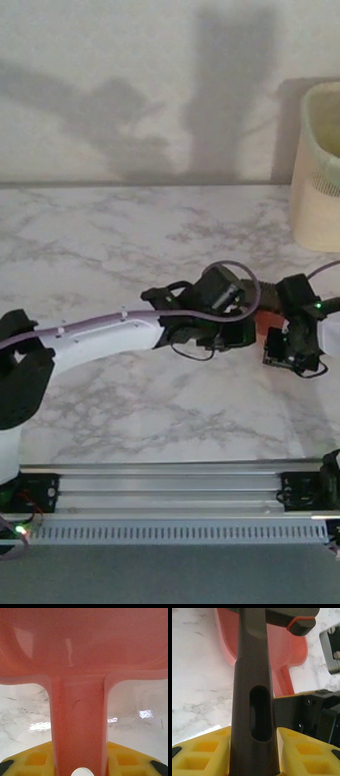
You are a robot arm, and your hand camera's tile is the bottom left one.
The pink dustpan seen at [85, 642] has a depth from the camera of 0.100 m.
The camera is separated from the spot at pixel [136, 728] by 0.118 m.
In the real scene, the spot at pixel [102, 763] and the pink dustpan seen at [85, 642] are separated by 0.079 m, point to point.
